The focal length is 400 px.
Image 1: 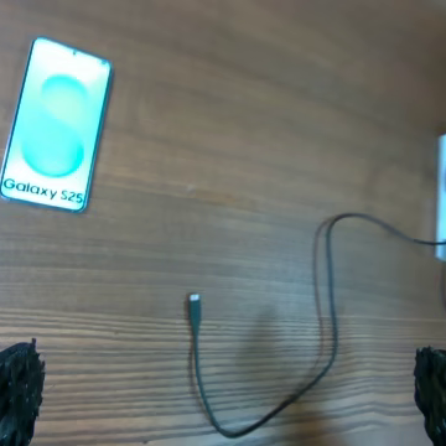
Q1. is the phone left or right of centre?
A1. left

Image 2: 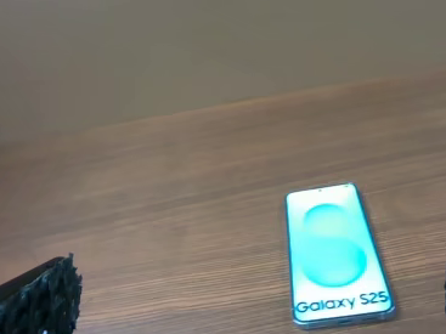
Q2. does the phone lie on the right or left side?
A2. right

